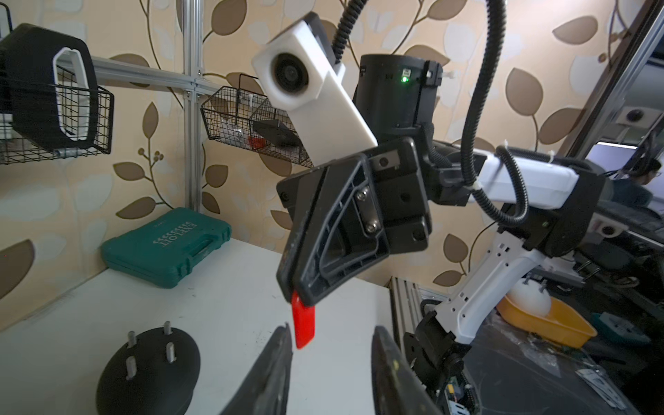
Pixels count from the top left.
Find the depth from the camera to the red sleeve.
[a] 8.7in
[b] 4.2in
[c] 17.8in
[b]
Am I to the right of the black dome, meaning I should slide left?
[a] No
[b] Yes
[b]
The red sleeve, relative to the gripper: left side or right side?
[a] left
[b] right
[a]
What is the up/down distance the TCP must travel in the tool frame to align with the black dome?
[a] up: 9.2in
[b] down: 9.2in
[b]
